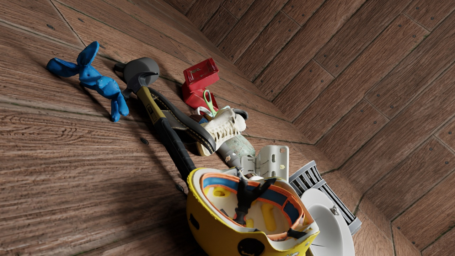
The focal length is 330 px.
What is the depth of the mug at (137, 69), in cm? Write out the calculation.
Opposite edges: (115, 70), (155, 61)
Real span parallel to the image plane ≈ 11.5 cm
Apparent span = √((155 − 115)² + (70 − 61)²) = 41 px
Distance = focal length × real span ÷ apparent span = 330 × 11.5 ÷ 41 = 92.6 cm
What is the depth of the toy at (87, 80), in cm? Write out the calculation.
Opposite edges: (83, 49), (117, 121)
Real span parallel to the image plane ≈ 16.2 cm
Apparent span = √((117 − 83)² + (121 − 49)²) = 80 px
Distance = focal length × real span ÷ apparent span = 330 × 16.2 ÷ 80 = 66.8 cm
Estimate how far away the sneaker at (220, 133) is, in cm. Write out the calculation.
Opposite edges: (196, 146), (246, 111)
Real span parallel to the image plane ≈ 17.0 cm
Apparent span = √((246 − 196)² + (146 − 111)²) = 61 px
Distance = focal length × real span ÷ apparent span = 330 × 17.0 ÷ 61 = 92.0 cm
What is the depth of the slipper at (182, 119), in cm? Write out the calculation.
Opposite edges: (138, 89), (215, 150)
Real span parallel to the image plane ≈ 23.7 cm
Apparent span = √((215 − 138)² + (150 − 89)²) = 98 px
Distance = focal length × real span ÷ apparent span = 330 × 23.7 ÷ 98 = 79.8 cm
